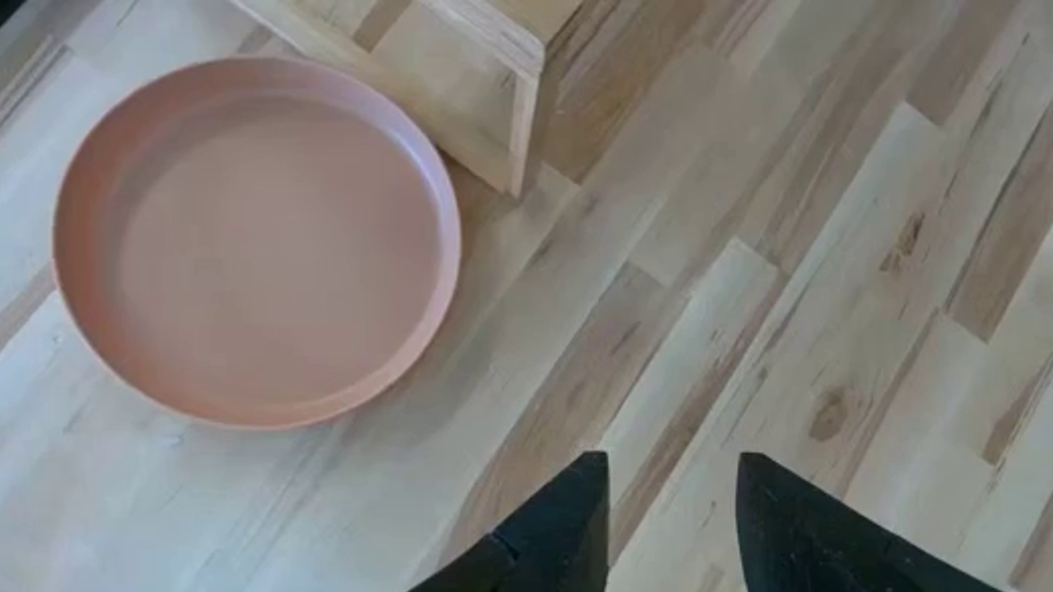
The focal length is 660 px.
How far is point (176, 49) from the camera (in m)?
0.334
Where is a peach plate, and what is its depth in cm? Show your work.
Position in the image: (255, 239)
Endpoints: (257, 57), (257, 427)
Apparent size = 427 - 57 = 370 px
Physical size ≈ 18.5 cm
Distance from the camera = focal length × physical size / apparent size = 660 × 18.5 / 370 = 33.0 cm
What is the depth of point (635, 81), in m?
0.383
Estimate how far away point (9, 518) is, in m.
0.305
